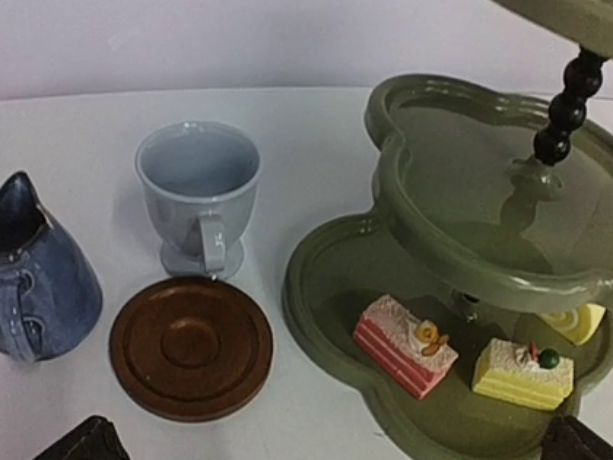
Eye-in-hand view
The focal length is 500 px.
If the pale grey-blue cup were moved across to the opposite side of the gripper, which way would it go in the image, left or right?
A) right
B) left
A) right
On which side of the pale grey-blue cup, left or right as the camera sees it, should a brace go so it doesn't tip when the gripper pulls it sideways?
A) left
B) right
B) right
